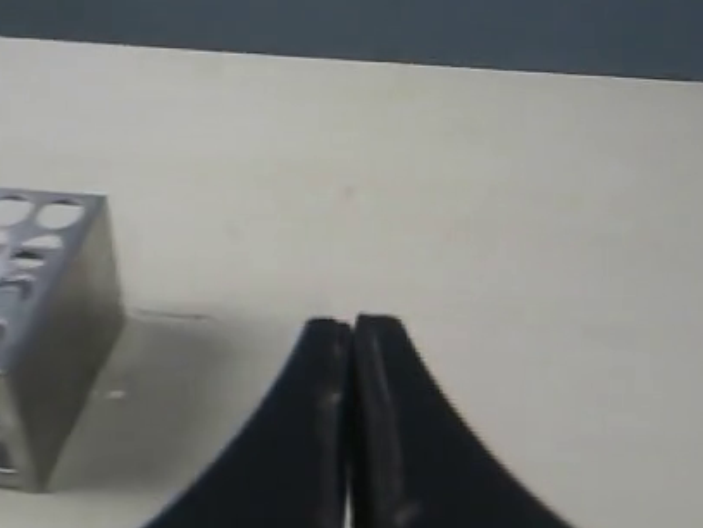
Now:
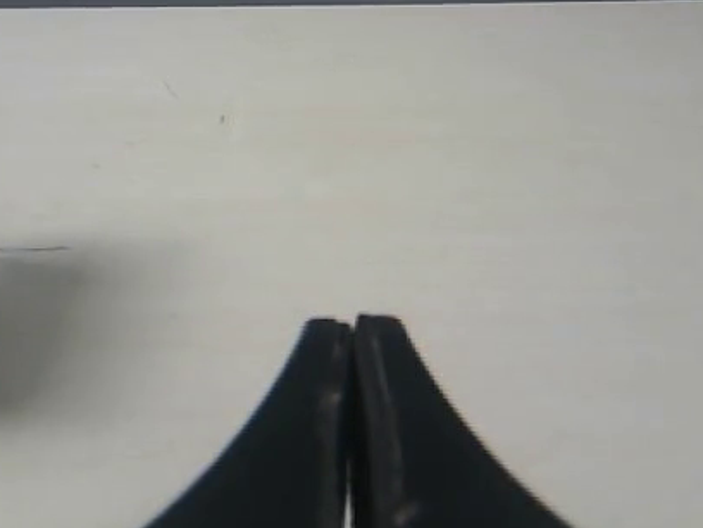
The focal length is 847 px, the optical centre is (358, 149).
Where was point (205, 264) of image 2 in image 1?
hidden
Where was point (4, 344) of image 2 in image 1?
[150, 412]
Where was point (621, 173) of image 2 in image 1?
out of view
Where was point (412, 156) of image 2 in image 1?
[522, 259]
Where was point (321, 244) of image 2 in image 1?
[431, 346]
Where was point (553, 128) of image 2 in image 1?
[663, 245]
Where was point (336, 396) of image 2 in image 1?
on the gripper
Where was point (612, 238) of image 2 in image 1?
out of view
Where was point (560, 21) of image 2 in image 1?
[680, 120]
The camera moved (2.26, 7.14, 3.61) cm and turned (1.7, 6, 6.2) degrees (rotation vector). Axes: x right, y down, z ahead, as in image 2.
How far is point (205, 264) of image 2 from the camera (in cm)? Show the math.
In image 1: hidden, so can't triangulate
Depth by eye ≈ 41.6 cm
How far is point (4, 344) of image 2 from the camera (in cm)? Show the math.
In image 1: (150, 412)
Lens distortion: small
Corrected for the turn = (150, 412) rotated by (-1.7, -6, -6.2) degrees = (83, 475)
Parallax in y = 475 - 344 = 131 px
Pixels from centre = 475 - 149 = 326 px
Depth = (focal length × move down - pixels from centre × move ahead) / parallax = (847 × 7.14 - 326 × 3.61) / 131 = (6047.58 - 1176.86) / 131 = 4870.72 / 131 = 37.2 cm
